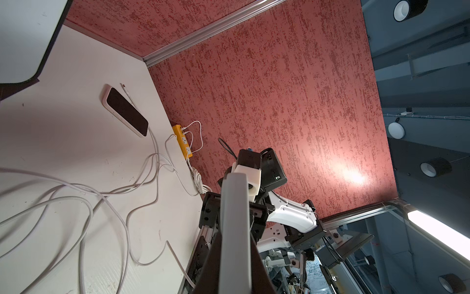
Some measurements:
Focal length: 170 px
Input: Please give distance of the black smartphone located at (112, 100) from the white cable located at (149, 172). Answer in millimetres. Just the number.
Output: 213
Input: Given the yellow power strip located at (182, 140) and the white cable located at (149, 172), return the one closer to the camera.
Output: white cable
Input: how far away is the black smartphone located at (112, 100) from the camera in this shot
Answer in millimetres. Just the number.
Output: 446
